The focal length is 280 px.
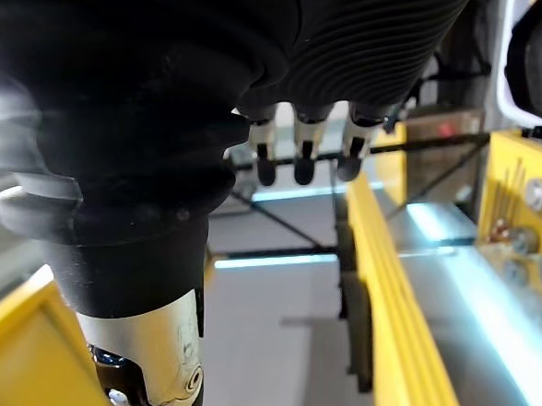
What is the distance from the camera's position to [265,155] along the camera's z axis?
16.2cm

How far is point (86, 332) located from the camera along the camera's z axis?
7.3cm

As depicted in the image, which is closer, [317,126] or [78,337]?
[317,126]

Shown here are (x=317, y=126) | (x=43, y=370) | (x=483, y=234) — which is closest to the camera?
(x=317, y=126)

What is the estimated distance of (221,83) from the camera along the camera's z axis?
61 millimetres

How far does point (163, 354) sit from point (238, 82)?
0.247 feet

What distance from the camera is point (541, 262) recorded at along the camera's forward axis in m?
0.616

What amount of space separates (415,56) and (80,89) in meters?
0.082

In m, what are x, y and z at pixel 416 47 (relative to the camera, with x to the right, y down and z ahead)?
(0.039, -0.041, 0.077)

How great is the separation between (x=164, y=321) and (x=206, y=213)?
0.033 m

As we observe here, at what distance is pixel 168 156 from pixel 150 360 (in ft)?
0.191

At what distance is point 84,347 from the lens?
0.624m

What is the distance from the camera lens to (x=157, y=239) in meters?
0.064

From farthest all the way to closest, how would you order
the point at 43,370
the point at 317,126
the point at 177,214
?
the point at 43,370 > the point at 317,126 > the point at 177,214

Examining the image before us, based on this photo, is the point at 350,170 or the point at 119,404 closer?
the point at 119,404

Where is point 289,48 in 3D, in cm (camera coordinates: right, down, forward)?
(0.5, -3.7, 7.0)

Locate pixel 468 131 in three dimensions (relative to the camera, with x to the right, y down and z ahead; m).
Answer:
(0.938, -0.338, 1.341)

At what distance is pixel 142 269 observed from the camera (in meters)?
0.065

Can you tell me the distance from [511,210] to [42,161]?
98.9 centimetres

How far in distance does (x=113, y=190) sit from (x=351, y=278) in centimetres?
60.2

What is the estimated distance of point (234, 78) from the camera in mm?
63

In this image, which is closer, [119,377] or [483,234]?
[119,377]

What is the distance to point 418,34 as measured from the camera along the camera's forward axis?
0.073 m
